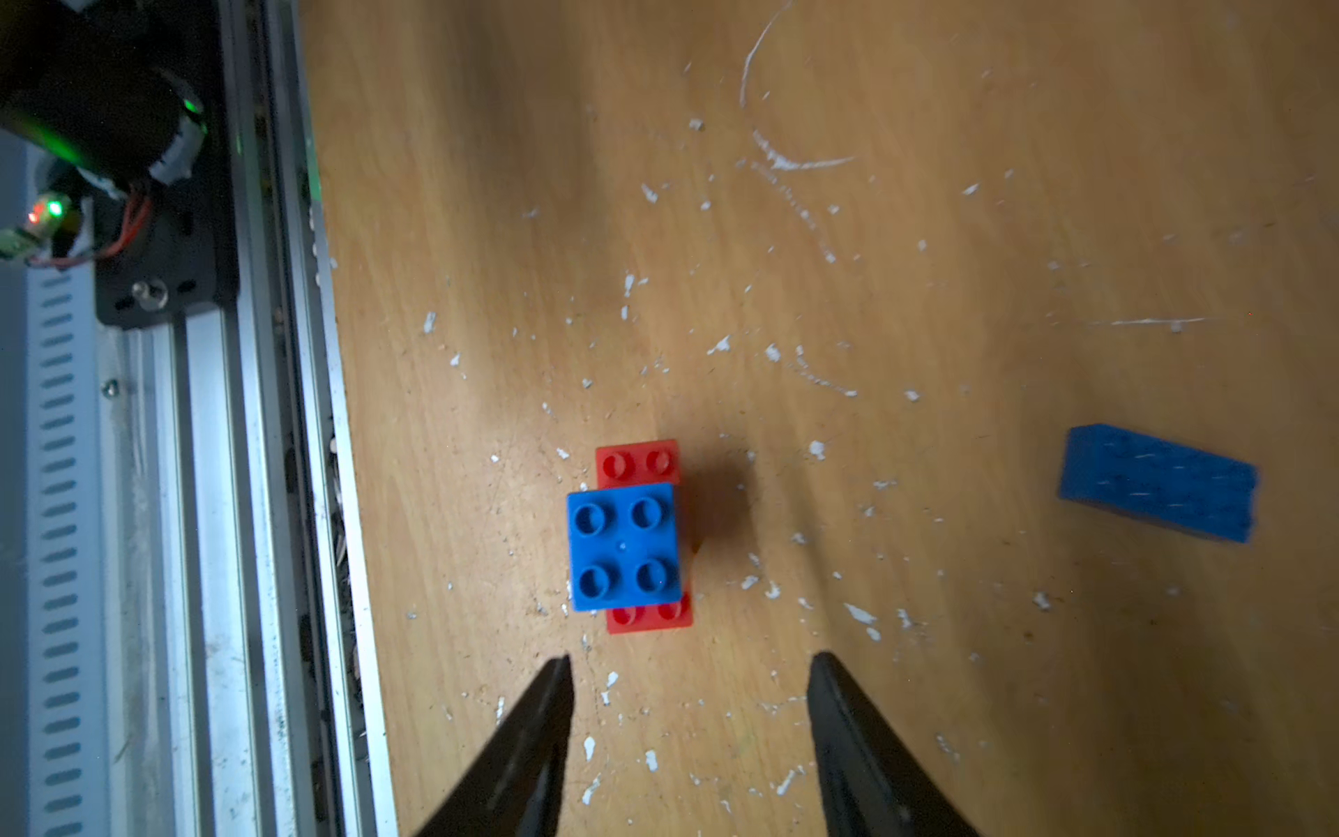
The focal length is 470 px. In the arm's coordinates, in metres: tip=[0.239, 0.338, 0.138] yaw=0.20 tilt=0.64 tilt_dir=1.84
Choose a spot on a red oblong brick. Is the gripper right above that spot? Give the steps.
Red oblong brick: pixel (637, 464)
Where the gripper would land: (692, 579)
Error right in the picture ≈ -0.019 m
Error up in the picture ≈ 0.046 m
Picture right, in the arm's axes = (cos(yaw), sin(yaw)) = (cos(0.20), sin(0.20)) = (0.980, 0.199)
Picture up, in the arm's axes = (-sin(yaw), cos(yaw)) = (-0.199, 0.980)
Move = error right × picture right + error up × picture up = -0.019 × (0.980, 0.199) + 0.046 × (-0.199, 0.980) = (-0.028, 0.041) m
Target = tip + move = (0.239, 0.338) + (-0.028, 0.041) = (0.211, 0.379) m
Distance to move = √((-0.028)² + 0.041²) = 0.050 m
Lined up (within 0.02 m)? 0.050 ≥ 0.02, so no
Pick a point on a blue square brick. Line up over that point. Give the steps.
Blue square brick: pixel (624, 547)
Where the gripper would land: (692, 579)
Error right in the picture ≈ -0.017 m
Error up in the picture ≈ 0.022 m
Picture right, in the arm's axes = (cos(yaw), sin(yaw)) = (cos(0.20), sin(0.20)) = (0.980, 0.199)
Picture up, in the arm's axes = (-sin(yaw), cos(yaw)) = (-0.199, 0.980)
Move = error right × picture right + error up × picture up = -0.017 × (0.980, 0.199) + 0.022 × (-0.199, 0.980) = (-0.021, 0.018) m
Target = tip + move = (0.239, 0.338) + (-0.021, 0.018) = (0.218, 0.356) m
Distance to move = √((-0.021)² + 0.018²) = 0.028 m
Lined up to begin with (within 0.02 m)? 0.028 ≥ 0.02, so no
